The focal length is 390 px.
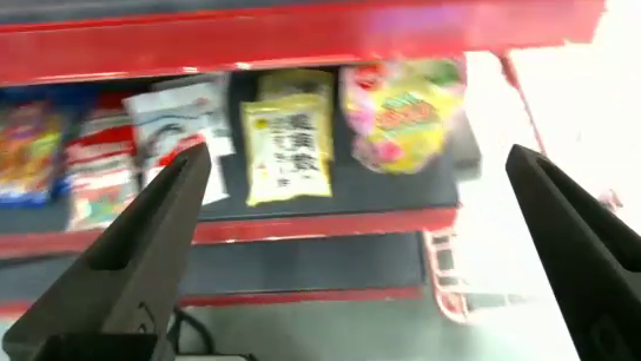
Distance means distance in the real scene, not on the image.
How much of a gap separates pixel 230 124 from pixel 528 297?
0.91 m

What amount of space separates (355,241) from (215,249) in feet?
1.20

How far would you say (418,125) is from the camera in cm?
54.7

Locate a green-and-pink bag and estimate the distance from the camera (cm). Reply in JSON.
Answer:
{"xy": [405, 111], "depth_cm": 52.7}

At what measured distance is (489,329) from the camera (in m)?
1.00

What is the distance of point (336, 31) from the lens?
0.815 ft

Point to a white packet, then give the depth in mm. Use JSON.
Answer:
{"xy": [182, 123], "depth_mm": 654}

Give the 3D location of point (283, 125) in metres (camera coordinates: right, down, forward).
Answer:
(-0.063, -0.093, 0.657)

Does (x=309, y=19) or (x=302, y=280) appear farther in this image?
(x=302, y=280)

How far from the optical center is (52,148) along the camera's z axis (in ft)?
2.21

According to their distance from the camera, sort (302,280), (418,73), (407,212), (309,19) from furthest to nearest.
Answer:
(302,280), (407,212), (418,73), (309,19)

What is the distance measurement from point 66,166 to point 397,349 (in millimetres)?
856

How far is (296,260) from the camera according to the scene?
99.1cm

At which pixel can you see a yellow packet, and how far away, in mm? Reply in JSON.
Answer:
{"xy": [290, 145], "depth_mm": 643}

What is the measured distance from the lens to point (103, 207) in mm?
637

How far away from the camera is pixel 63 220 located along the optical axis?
0.65 m

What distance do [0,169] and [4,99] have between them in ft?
0.50

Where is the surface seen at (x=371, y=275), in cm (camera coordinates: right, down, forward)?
(12.7, 23.5, 96.2)

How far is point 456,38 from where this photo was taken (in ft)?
0.83

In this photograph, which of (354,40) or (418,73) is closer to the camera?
(354,40)
